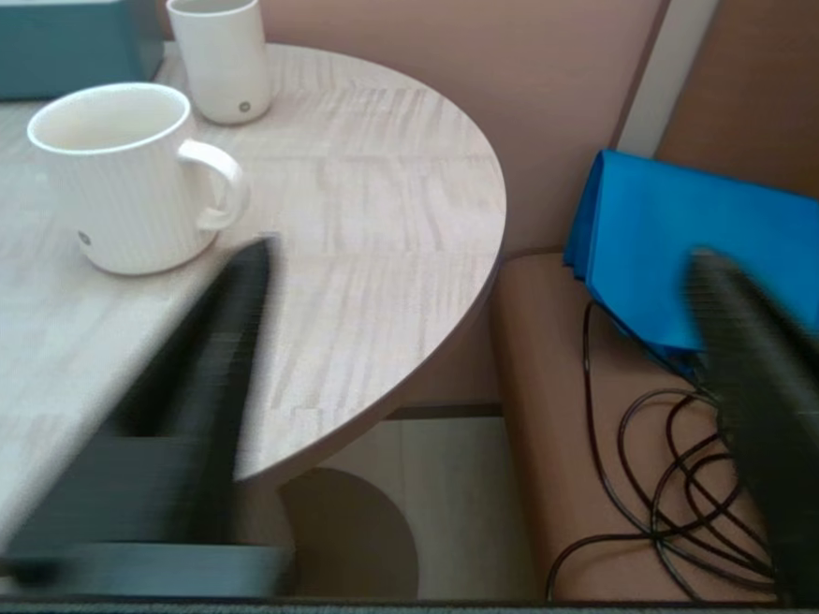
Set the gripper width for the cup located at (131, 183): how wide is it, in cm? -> That'd be about 9.5 centimetres.
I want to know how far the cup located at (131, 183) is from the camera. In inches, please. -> About 13.9 inches from the camera.
